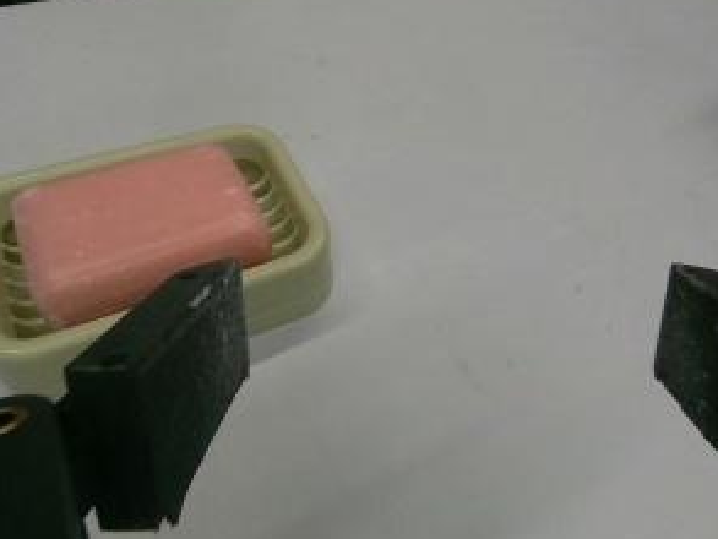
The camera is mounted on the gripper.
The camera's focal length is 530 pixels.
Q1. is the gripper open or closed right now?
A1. Open, jaws wide apart

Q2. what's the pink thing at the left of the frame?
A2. It's a bar of soap.

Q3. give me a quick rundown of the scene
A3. A pink bar of soap sits in a cream-coloured dish on the left, on a plain whitish surface. Two dark gripper fingers show at the left and right, with nothing between them. The rest of the surface is mostly clear apart from a few faint marks.

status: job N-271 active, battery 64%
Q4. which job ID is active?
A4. N-271

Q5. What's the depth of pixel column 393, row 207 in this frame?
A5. ~257 mm

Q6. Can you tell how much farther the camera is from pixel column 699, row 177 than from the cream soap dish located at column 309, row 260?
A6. ~90 mm

